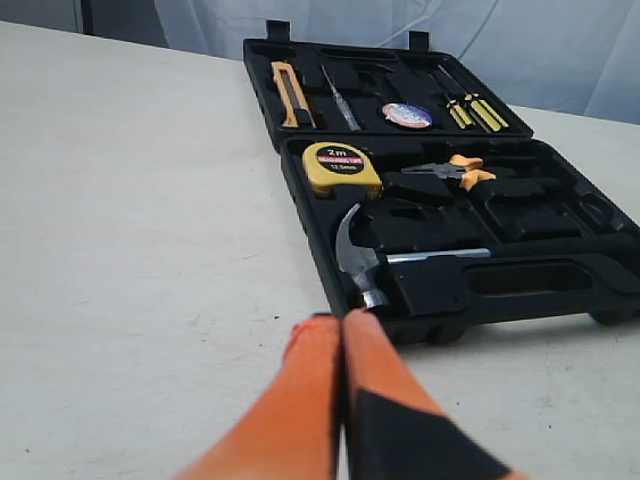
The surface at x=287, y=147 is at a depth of 45 cm.
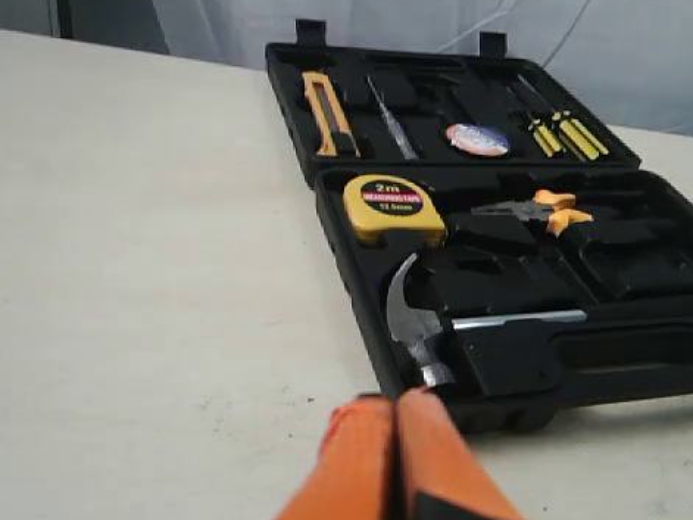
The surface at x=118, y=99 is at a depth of 57 cm.
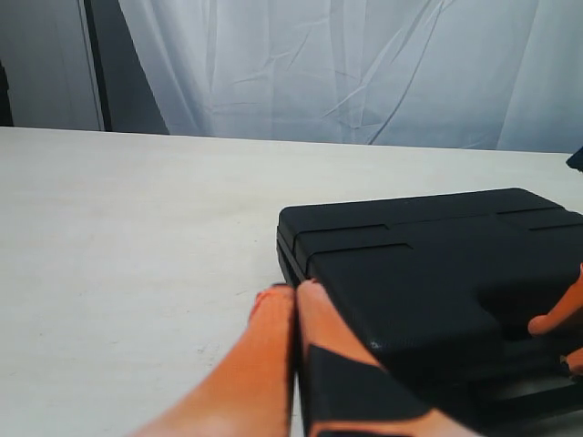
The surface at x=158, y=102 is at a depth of 73 cm.
